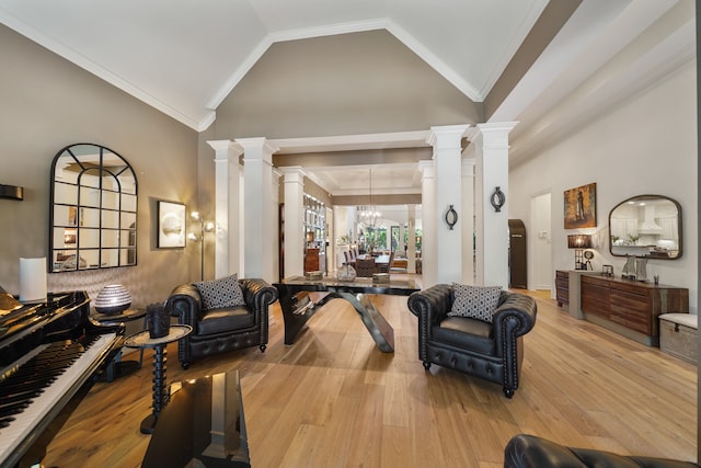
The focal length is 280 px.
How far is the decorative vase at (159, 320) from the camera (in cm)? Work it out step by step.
Edges: (158, 302), (158, 338)
True size: about 25.5 cm
Size in pixels = 338 - 302 = 36 px
Distance = focal length * true size / size in pixels = 280 * 25.5 / 36 = 198.3 cm
